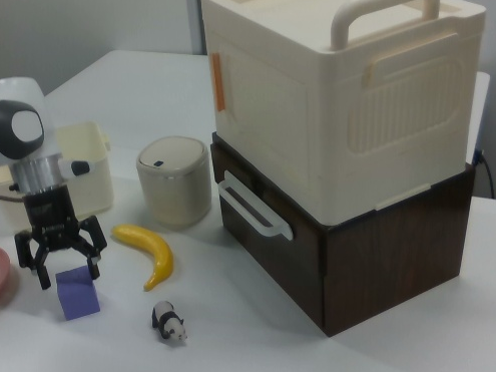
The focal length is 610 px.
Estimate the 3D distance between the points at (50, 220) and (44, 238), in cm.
4.3
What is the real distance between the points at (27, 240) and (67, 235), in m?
0.078
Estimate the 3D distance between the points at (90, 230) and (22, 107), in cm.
22.4
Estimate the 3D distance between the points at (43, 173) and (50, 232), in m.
0.104
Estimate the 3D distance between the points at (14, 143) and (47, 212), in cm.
14.3
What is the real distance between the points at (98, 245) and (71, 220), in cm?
6.1
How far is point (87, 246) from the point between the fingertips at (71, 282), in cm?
6.9
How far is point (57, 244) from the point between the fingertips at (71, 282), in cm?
7.2
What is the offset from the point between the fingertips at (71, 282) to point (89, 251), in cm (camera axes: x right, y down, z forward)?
3.5, -5.6, -3.2
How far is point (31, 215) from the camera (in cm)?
97.8
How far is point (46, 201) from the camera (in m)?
0.967
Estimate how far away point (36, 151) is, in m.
0.951
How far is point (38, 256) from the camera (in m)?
1.008
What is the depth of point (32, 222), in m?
0.981
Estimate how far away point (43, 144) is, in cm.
95.9
